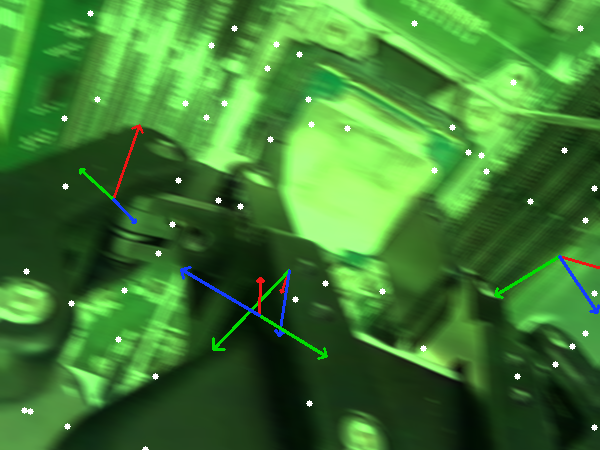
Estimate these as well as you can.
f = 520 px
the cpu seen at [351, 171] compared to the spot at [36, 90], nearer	the spot at [36, 90]
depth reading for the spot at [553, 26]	0.133 m
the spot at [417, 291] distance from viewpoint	0.131 m
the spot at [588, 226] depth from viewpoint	0.170 m
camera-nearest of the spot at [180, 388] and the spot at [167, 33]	the spot at [180, 388]
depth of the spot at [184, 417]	0.061 m
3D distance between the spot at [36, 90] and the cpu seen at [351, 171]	0.081 m
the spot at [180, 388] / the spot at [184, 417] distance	0.004 m
